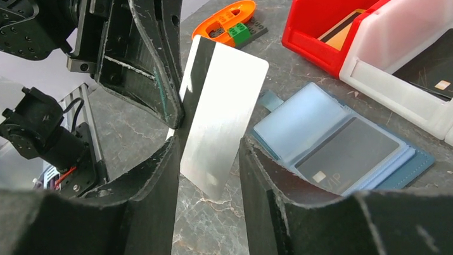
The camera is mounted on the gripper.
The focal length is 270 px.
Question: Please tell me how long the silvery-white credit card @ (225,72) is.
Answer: 8 centimeters

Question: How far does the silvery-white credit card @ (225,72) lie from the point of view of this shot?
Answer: 15 centimeters

